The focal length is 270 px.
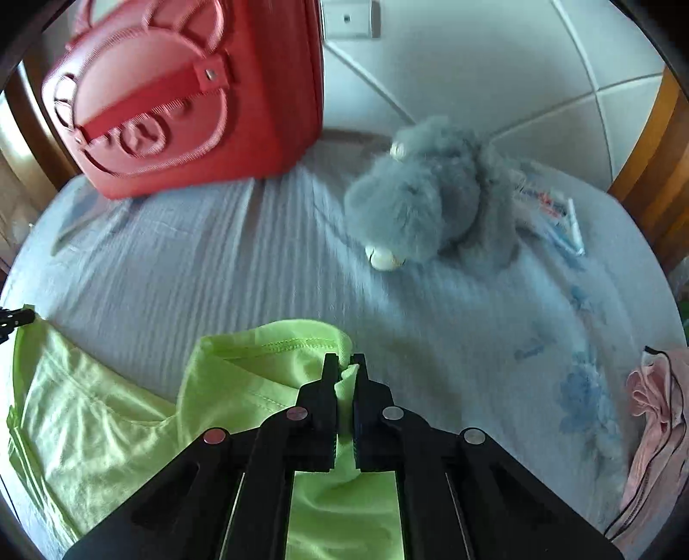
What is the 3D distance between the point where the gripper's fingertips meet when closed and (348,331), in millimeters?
37

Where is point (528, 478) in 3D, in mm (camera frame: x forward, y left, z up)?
(44, -49, -50)

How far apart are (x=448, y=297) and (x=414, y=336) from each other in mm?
39

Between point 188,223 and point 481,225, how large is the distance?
10.27 inches

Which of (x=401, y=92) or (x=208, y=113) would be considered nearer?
(x=208, y=113)

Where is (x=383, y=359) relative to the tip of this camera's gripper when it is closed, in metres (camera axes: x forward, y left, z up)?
(0.026, -0.023, -0.004)

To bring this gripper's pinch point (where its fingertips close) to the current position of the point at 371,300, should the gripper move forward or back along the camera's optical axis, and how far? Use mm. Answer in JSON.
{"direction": "forward", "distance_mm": 44}

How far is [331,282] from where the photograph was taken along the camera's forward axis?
0.181 meters

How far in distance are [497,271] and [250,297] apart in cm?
18.4

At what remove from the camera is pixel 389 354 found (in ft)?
0.514

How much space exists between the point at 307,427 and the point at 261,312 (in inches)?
4.39

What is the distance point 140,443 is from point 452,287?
0.797ft

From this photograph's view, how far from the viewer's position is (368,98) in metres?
0.424

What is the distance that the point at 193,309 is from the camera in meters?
0.176

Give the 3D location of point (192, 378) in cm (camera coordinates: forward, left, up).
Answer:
(13.0, 8.7, -5.1)

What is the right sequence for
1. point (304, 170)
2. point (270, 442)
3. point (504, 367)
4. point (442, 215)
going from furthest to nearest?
point (304, 170) > point (442, 215) > point (504, 367) > point (270, 442)

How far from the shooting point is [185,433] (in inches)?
4.65

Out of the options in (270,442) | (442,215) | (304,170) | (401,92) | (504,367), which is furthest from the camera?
(401,92)

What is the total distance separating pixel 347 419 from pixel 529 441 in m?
0.136

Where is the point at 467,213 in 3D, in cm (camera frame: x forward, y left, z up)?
(17.6, -9.2, 5.8)

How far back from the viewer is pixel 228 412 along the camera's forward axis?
12.3 cm

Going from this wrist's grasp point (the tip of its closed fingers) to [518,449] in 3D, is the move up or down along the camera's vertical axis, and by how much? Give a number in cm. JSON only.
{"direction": "down", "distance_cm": 6.5}

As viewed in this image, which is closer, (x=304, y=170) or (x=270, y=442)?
(x=270, y=442)

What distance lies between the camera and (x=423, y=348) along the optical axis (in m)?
0.157

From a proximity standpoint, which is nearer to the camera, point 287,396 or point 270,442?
point 270,442

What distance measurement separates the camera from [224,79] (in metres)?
0.145

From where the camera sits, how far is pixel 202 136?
7.72 inches
